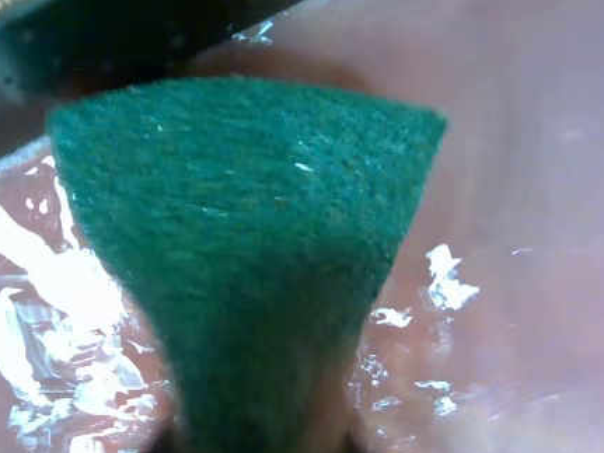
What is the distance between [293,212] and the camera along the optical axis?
0.222ft

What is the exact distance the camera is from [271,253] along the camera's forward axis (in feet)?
0.221

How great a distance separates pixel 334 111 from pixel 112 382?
7.0cm

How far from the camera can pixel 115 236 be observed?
0.068 m

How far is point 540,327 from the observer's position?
10.1 centimetres

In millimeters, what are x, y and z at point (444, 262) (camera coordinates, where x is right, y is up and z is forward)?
(28, -7, 94)

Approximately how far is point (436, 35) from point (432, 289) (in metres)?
0.048

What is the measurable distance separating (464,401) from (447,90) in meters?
0.066

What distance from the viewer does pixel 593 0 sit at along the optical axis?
0.274 feet

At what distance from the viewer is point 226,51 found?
0.077 metres

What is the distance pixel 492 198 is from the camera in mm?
92

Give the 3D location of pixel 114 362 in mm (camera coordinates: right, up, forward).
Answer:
(-39, -28, 90)

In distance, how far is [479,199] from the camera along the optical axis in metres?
0.092

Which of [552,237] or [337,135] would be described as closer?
[337,135]

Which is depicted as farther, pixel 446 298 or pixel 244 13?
pixel 446 298

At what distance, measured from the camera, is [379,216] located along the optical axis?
7.2 centimetres

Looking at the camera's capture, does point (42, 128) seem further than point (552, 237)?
No

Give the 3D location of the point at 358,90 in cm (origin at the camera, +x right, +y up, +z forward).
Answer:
(1.0, 2.4, 8.4)

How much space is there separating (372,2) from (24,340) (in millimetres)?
92

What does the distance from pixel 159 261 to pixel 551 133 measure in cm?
7.5

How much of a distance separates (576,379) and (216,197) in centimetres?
9.0
